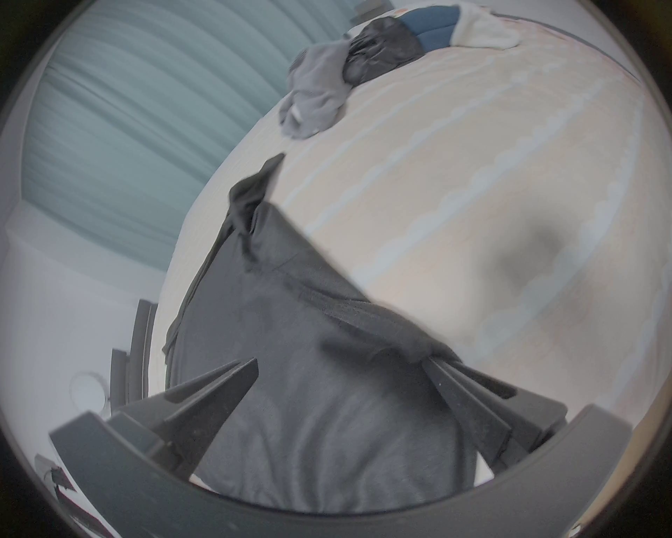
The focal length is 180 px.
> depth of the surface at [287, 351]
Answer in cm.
around 13.8 centimeters
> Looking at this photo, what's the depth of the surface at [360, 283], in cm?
around 12.4 centimeters
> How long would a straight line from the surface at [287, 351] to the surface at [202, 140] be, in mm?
around 1647 millimeters
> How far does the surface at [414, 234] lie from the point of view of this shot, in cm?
around 11.3 centimeters
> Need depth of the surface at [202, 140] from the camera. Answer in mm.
around 985 millimeters
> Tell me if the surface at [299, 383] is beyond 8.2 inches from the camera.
no
